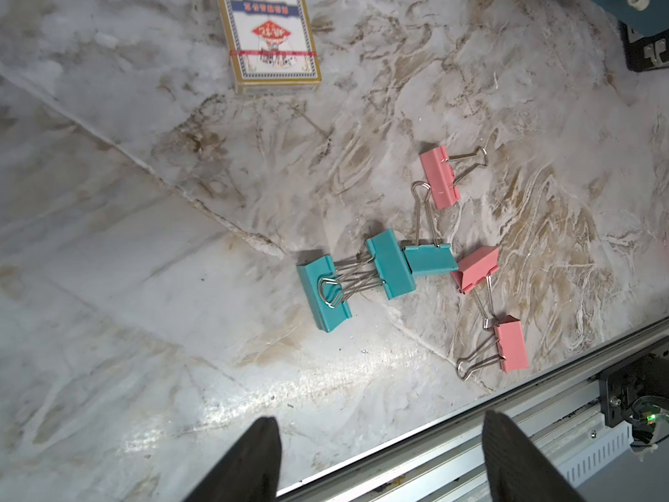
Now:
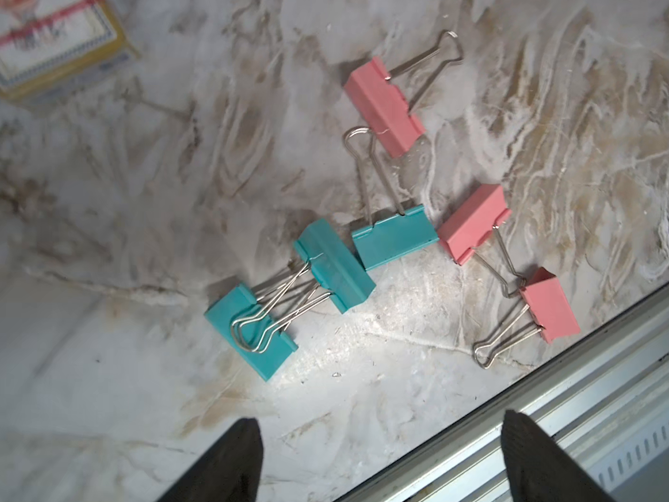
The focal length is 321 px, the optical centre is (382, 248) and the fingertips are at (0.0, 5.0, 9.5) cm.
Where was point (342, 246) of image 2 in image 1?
[399, 252]
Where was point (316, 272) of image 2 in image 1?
[377, 265]
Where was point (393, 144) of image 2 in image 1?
[442, 200]
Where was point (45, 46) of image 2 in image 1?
[276, 65]
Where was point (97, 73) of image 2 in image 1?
[287, 90]
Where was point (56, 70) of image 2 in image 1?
[276, 80]
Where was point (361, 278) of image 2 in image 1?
[407, 278]
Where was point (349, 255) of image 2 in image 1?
[402, 259]
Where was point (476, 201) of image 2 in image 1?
[480, 254]
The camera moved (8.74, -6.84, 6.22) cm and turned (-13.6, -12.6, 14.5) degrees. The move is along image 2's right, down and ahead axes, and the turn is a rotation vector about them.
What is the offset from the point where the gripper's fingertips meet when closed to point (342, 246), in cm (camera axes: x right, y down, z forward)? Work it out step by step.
In image 1: (399, 252)
Lens distortion: small
Without the rotation = (399, 252) rotated by (13.6, 12.6, -14.5) degrees = (463, 160)
Disparity in x = 463 - 342 = 121 px
Pixels from centre = 463 - 382 = 81 px
Depth = (focal length · move right - pixels from centre · move ahead) / disparity = (321 · 8.74 - 81 · 6.22) / 121 = (2805.54 - 503.82) / 121 = 2301.72 / 121 = 19.0 cm
Right of the camera = (x - centre x) · depth / focal length = (342 - 382) · 19.0 / 321 = -2.4 cm
Down from the camera = (y - centre y) · depth / focal length = (246 - 248) · 19.0 / 321 = -0.1 cm
From the fingertips = (right, down, depth) - fingertips = (-2.4, -0.1, 19.0) - (0.0, 5.0, 9.5) = (-2.4, -5.1, 9.5) cm
Would the fingertips close on that exact spot? no
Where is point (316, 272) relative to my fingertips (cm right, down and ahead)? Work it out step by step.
In image 1: (377, 265)
Lens distortion: small
Without the rotation = (377, 265) rotated by (13.6, 12.6, -14.5) degrees = (443, 180)
Disparity in x = 443 - 316 = 127 px
Pixels from centre = 443 - 382 = 61 px
Depth = (focal length · move right - pixels from centre · move ahead) / disparity = (321 · 8.74 - 61 · 6.22) / 127 = (2805.54 - 379.42) / 127 = 2426.12 / 127 = 19.1 cm
Right of the camera = (x - centre x) · depth / focal length = (316 - 382) · 19.1 / 321 = -3.9 cm
Down from the camera = (y - centre y) · depth / focal length = (272 - 248) · 19.1 / 321 = 1.4 cm
From the fingertips = (right, down, depth) - fingertips = (-3.9, 1.4, 19.1) - (0.0, 5.0, 9.5) = (-3.9, -3.6, 9.6) cm
Would the fingertips close on that exact spot? no
